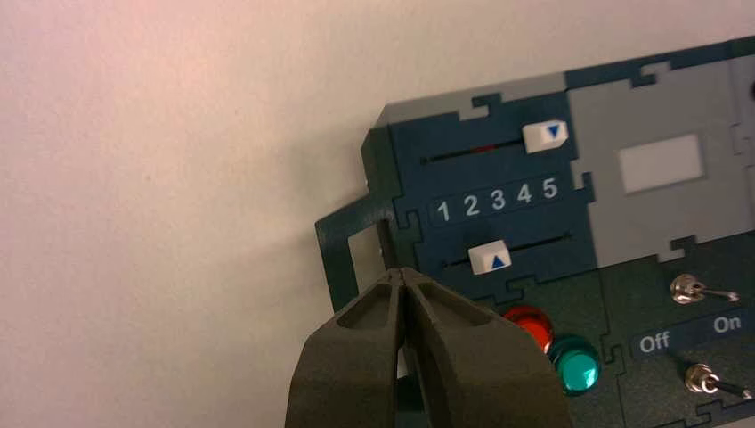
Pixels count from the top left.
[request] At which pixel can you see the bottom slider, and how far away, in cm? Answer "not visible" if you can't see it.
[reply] 489,257, 19.5 cm
